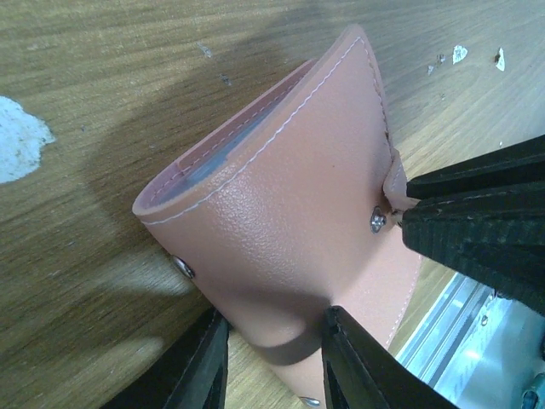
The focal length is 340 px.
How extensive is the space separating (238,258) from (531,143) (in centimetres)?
7.5

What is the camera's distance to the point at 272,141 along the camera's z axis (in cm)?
7.4

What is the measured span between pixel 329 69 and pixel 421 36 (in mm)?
90

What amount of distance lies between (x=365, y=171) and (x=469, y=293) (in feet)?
0.706

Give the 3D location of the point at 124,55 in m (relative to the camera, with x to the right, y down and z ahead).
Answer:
(-0.030, -0.031, 0.068)

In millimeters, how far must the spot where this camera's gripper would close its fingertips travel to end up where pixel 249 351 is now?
20

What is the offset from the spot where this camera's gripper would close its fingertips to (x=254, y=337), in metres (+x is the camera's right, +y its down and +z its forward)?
(-0.005, 0.001, -0.006)

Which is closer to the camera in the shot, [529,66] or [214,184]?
[214,184]

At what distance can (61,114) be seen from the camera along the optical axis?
2.48 inches

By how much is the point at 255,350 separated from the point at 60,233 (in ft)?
0.193

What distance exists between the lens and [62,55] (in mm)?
62

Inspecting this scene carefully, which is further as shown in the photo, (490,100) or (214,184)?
(490,100)

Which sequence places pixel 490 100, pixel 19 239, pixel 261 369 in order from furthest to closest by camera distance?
1. pixel 490 100
2. pixel 261 369
3. pixel 19 239

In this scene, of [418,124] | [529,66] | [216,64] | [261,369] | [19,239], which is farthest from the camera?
[529,66]

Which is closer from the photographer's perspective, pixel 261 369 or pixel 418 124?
pixel 261 369

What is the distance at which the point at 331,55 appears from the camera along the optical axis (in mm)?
82

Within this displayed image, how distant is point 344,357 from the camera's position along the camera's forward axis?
0.235 ft

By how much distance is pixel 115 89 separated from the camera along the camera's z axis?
0.068 meters

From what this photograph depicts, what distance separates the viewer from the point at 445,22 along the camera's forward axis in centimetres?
15.6

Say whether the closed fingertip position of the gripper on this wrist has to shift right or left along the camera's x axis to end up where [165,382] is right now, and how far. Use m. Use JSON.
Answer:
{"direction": "left", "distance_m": 0.019}

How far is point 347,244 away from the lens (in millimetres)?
101

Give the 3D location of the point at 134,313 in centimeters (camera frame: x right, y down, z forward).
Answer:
(-3.3, 2.5, 8.0)

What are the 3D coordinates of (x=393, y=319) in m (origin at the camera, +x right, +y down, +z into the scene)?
(0.050, 0.045, 0.136)

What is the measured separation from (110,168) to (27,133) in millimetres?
15

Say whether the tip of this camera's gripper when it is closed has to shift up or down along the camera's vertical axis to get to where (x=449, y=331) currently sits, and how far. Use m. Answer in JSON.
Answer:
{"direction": "down", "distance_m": 0.056}

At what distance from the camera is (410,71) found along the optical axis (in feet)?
0.469

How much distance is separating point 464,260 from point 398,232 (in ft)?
0.108
